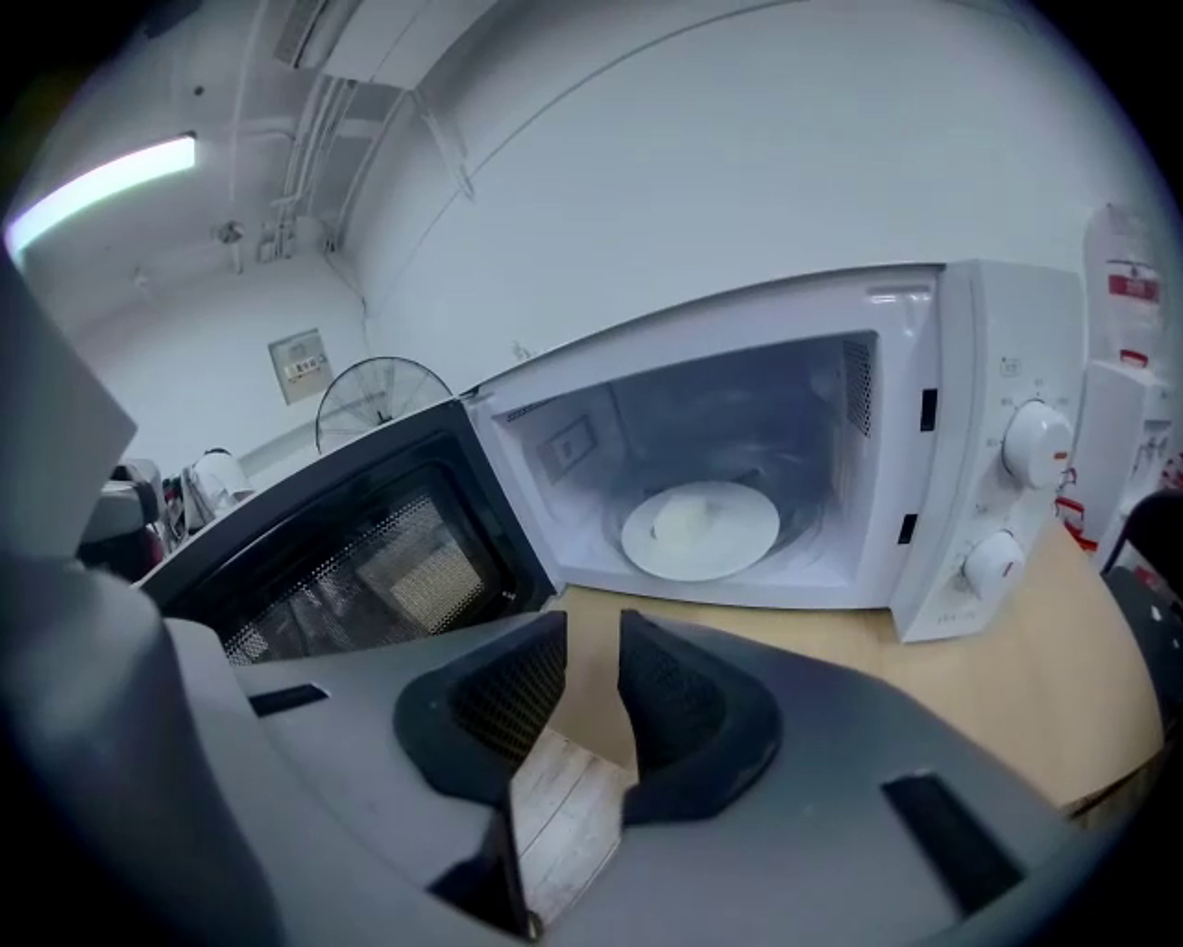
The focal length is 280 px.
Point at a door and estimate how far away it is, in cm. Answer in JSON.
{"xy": [353, 555], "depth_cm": 16.2}
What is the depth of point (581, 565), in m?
0.293
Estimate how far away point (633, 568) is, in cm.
26.5
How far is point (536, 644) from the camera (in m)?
0.085
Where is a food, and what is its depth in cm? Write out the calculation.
Pixel: (697, 529)
Edge pixels: (621, 531), (779, 531)
Apparent size = 779 − 621 = 158 px
Physical size ≈ 15.0 cm
Distance = focal length × physical size ÷ apparent size = 280 × 15.0 ÷ 158 = 26.6 cm
